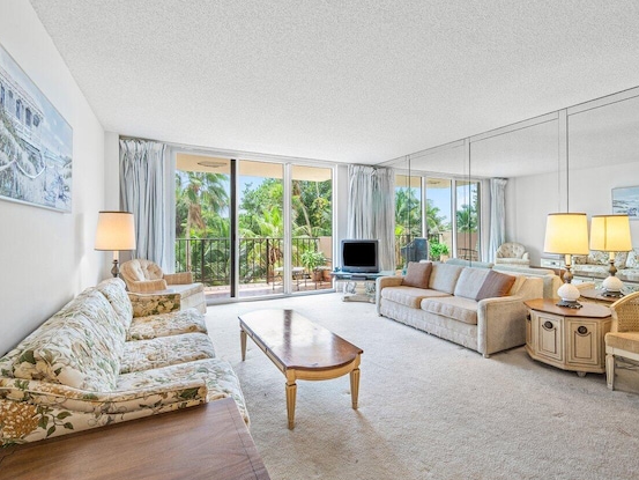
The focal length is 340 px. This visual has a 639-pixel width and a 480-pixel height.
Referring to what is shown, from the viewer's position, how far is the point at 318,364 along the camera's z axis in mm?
2065

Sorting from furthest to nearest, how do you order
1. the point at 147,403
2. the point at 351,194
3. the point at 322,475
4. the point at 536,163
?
the point at 351,194 → the point at 536,163 → the point at 322,475 → the point at 147,403

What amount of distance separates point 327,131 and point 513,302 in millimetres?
2976

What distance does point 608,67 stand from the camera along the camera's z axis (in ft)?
8.68

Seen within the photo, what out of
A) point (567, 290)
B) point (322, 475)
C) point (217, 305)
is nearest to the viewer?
point (322, 475)

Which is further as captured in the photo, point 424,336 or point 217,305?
point 217,305

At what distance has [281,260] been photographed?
6.44m

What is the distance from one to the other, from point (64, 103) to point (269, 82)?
1.57 metres

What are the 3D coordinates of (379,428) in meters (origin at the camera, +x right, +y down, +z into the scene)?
(0.36, 1.12, 2.01)

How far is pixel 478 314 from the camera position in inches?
124

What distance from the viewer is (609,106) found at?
10.7 feet

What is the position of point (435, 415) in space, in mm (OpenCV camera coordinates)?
(741, 1121, 2133)

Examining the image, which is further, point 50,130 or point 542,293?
point 542,293

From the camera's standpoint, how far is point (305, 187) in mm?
7684

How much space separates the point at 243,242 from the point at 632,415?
5.61 m

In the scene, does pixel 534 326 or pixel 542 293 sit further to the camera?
pixel 542 293

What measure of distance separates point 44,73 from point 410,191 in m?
5.34

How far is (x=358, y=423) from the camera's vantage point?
6.79ft

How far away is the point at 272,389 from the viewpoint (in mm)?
2576

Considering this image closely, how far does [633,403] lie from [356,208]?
488 cm

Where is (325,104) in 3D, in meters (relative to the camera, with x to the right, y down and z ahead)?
(0.07, -1.40, 3.55)

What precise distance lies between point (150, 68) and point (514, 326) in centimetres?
400

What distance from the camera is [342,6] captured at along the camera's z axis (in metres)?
2.02
